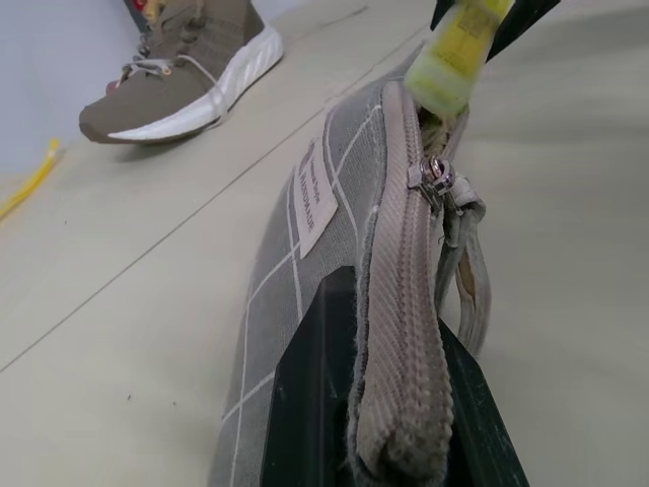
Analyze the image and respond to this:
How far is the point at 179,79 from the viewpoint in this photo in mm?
390

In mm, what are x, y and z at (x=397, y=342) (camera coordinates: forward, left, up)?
(60, -11, -14)

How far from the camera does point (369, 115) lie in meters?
0.10

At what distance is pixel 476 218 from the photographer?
8.4cm

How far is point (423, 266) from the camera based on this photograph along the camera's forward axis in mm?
67

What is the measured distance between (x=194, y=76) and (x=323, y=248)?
14.00 inches

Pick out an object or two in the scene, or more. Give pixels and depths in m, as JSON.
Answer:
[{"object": "pouch", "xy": [334, 203], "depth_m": 0.113}, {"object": "zipper slider", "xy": [436, 177], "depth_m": 0.079}]

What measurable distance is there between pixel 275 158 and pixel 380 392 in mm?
266

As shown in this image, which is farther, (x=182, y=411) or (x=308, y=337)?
(x=182, y=411)

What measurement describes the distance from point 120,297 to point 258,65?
0.33m

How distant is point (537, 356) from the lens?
12.9 centimetres

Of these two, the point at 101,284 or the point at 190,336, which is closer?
the point at 190,336

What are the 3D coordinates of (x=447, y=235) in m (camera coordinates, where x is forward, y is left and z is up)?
(0.085, -0.025, 0.002)

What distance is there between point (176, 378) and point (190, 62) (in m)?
0.34

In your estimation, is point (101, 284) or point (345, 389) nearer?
point (345, 389)

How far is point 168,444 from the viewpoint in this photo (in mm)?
150

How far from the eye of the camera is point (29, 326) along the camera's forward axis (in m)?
0.24

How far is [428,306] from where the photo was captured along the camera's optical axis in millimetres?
63
